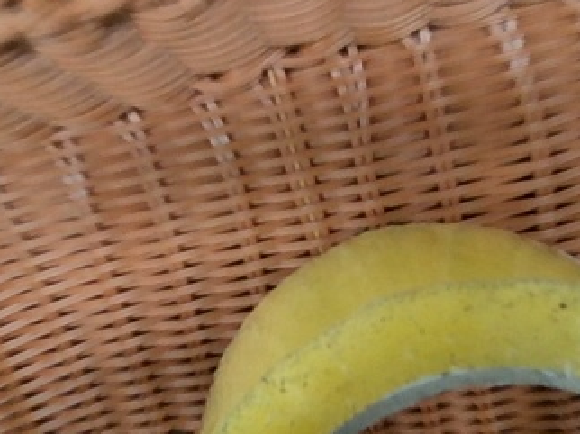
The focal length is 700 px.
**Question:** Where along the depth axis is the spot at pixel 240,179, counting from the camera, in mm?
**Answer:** 205 millimeters.

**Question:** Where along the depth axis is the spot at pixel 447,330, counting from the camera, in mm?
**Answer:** 105 millimeters.

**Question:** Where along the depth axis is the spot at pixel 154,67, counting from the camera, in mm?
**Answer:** 175 millimeters.

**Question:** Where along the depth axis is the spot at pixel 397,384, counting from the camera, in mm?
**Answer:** 108 millimeters.

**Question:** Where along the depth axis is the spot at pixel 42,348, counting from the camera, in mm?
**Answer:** 224 millimeters.

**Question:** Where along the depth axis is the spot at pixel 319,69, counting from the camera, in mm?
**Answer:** 195 millimeters.

